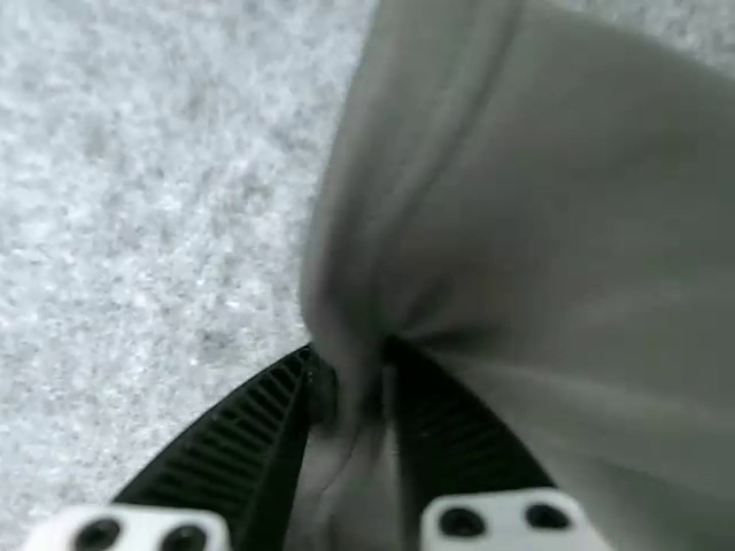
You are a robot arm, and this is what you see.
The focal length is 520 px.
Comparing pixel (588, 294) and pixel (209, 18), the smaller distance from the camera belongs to pixel (209, 18).
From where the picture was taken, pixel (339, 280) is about 11.4 centimeters away.
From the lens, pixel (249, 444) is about 9.2 centimeters away.
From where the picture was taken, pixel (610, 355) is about 12.1 centimeters away.
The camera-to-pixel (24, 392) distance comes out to 12.9 centimeters.
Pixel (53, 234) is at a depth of 10.9 centimeters.
